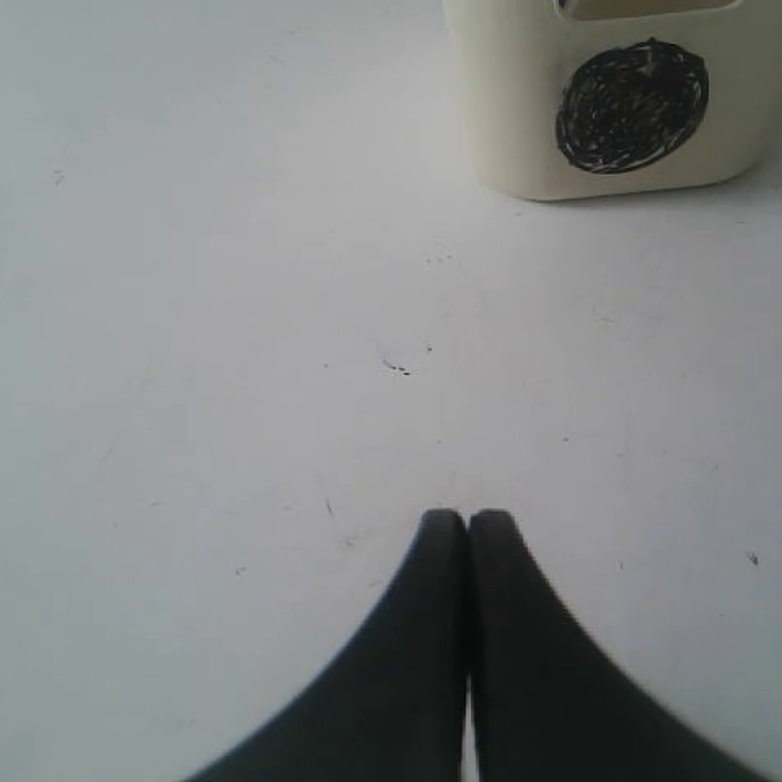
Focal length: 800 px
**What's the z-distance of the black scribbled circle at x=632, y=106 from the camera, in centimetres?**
35.1 cm.

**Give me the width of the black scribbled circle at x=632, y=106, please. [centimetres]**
6.6 cm.

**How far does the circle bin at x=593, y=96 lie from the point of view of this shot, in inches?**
13.7 in.

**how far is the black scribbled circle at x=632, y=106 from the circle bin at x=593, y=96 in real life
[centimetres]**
1.8 cm.

